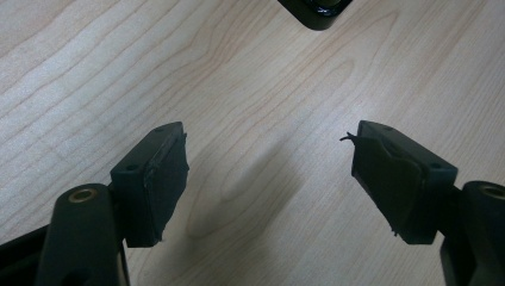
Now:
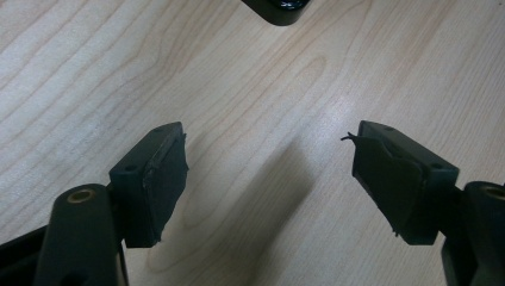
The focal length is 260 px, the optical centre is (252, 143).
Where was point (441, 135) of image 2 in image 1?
[456, 139]
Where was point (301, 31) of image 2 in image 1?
[334, 36]
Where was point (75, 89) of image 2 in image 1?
[135, 70]
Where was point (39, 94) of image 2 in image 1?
[105, 72]
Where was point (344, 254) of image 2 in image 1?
[363, 240]
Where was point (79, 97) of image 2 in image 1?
[138, 77]
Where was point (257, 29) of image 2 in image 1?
[295, 31]
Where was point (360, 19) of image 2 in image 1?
[386, 30]
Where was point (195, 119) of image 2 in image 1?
[237, 105]
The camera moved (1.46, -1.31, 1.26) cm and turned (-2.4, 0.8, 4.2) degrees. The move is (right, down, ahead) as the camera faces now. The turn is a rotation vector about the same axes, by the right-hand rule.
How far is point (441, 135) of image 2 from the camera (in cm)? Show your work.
Same point in image 1: (456, 139)
Lens distortion: small
Without the rotation = (456, 139) rotated by (2.4, -0.8, -4.2) degrees = (450, 114)
Disparity in y = 114 - 135 = -21 px
Pixels from centre = 114 - 143 = -29 px
Depth = (focal length * move down - pixels from centre * move ahead) / disparity = (260 * (-1.31) - (-29) * 1.26) / (-21) = (-340.6 - (-36.54)) / (-21) = -304.06 / (-21) = 14.5 cm
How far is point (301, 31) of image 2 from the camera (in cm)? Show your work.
Same point in image 1: (334, 36)
Lens distortion: small
Without the rotation = (334, 36) rotated by (2.4, -0.8, -4.2) degrees = (323, 18)
Disparity in x = 323 - 301 = 22 px
Pixels from centre = 323 - 252 = 71 px
Depth = (focal length * move right - pixels from centre * move ahead) / disparity = (260 * 1.46 - 71 * 1.26) / 22 = (379.6 - 89.46) / 22 = 290.14 / 22 = 13.2 cm
